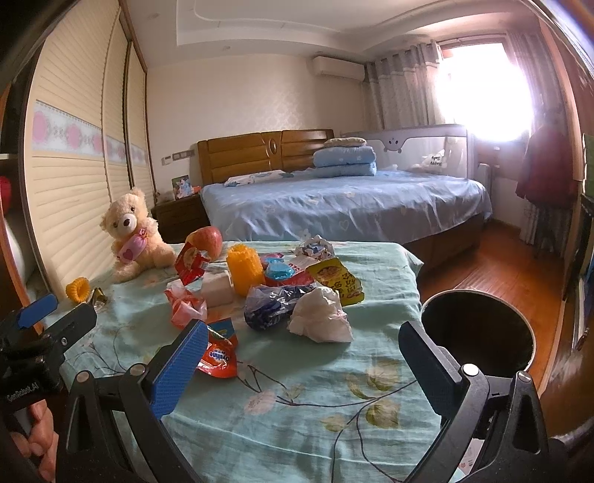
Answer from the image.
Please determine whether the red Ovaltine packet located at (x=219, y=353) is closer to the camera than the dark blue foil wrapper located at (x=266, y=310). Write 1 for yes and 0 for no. 1
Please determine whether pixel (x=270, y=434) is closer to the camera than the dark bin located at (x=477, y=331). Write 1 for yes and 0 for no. 1
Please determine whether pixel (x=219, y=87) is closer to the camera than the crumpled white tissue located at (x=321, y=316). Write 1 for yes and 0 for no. 0
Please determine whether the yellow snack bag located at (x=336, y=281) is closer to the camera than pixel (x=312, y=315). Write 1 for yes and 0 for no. 0
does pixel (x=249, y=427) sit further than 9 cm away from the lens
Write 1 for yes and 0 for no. 1
